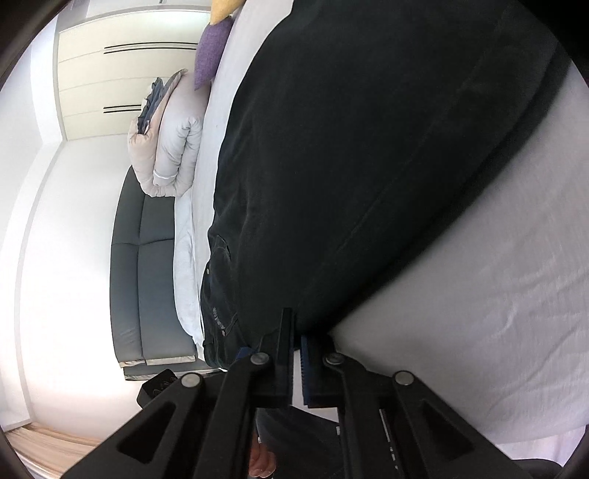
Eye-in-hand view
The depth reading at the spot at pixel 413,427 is 4.5 centimetres.
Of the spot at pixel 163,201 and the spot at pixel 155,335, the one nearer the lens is the spot at pixel 155,335.
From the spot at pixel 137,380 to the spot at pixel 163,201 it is 138.9 centimetres.
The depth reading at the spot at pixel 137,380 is 108.7 centimetres.
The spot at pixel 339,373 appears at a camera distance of 7.5 centimetres.
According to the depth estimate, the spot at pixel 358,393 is 6.2 centimetres from the camera.
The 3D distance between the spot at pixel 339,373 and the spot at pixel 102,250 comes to 210.8 centimetres.
